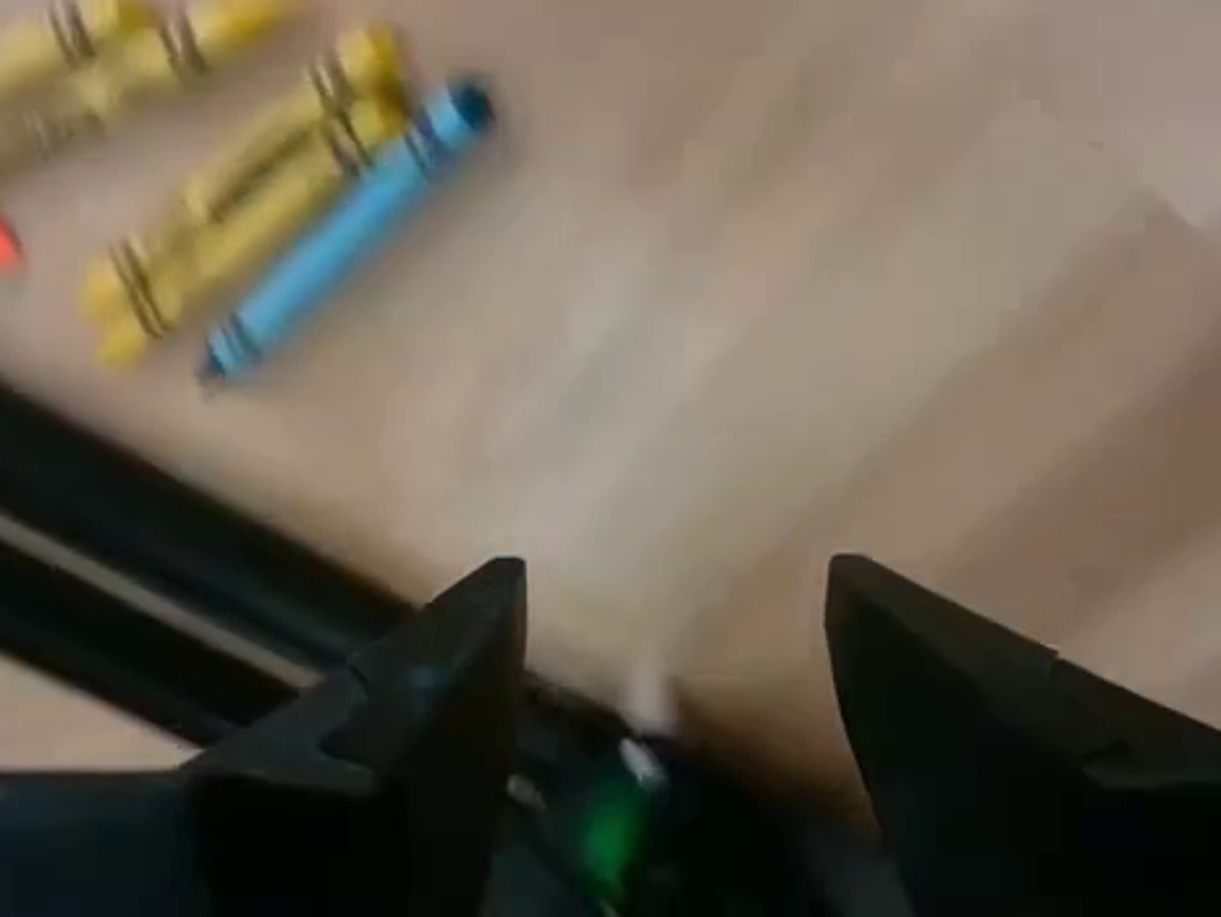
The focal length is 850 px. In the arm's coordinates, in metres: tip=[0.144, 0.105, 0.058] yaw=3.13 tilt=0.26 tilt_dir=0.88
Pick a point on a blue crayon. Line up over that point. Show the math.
Blue crayon: at (334, 247)
Going straight down, the gripper lands at: (715, 366)
Error right in the image ≈ -0.072 m
Error up in the image ≈ 0.024 m
Image right, in the arm's axes = (cos(yaw), sin(yaw)) = (cos(3.13), sin(3.13)) = (-1.000, 0.012)
Image up, in the arm's axes = (-sin(yaw), cos(yaw)) = (-0.012, -1.000)
Move = error right · image right + error up · image up = -0.072 · (-1.000, 0.012) + 0.024 · (-0.012, -1.000) = (0.072, -0.025) m
New position = tip + move = (0.144, 0.105) + (0.072, -0.025) = (0.216, 0.080) m
Length of the move = √(0.072² + (-0.025)²) = 0.076 m
Lined up already (within 0.02 m)? 0.076 ≥ 0.02, so no
